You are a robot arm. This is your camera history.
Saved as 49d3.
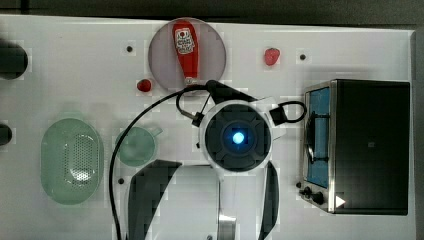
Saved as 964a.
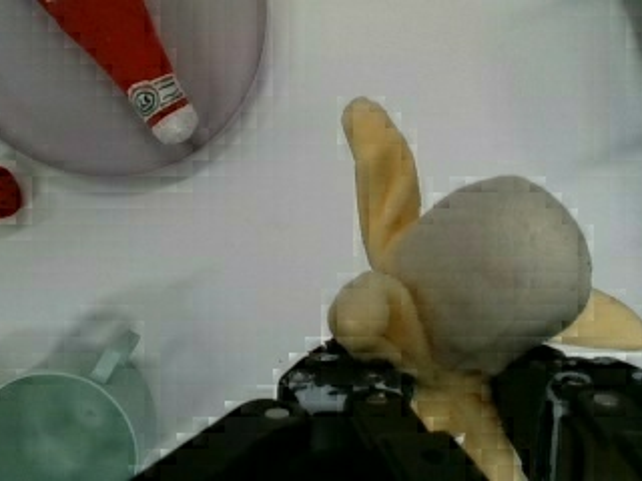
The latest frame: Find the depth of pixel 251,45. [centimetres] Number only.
48
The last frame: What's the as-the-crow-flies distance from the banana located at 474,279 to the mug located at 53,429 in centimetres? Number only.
42
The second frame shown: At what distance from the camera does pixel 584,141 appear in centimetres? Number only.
50
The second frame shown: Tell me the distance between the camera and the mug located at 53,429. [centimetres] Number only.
46
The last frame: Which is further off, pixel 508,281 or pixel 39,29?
pixel 39,29
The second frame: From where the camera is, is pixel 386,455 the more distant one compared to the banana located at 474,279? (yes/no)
No.
